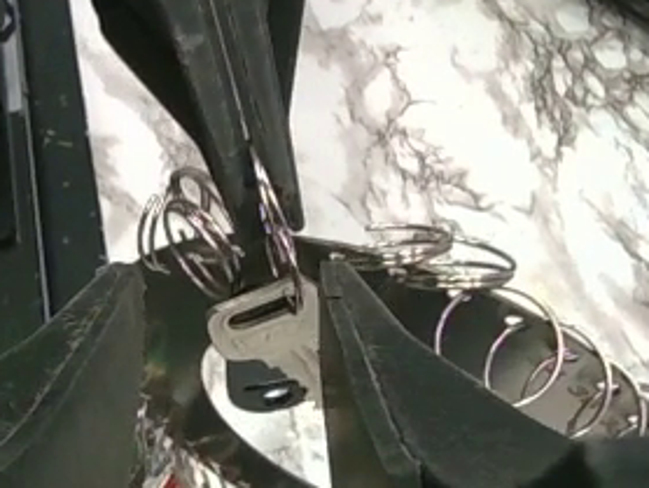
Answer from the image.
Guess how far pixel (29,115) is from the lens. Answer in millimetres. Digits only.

594

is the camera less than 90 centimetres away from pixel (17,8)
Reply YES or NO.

YES

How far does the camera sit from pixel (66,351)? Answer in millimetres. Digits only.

103

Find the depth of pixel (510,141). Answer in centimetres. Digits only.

59.0

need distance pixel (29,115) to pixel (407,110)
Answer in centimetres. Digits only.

25.1

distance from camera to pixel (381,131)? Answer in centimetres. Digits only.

59.1

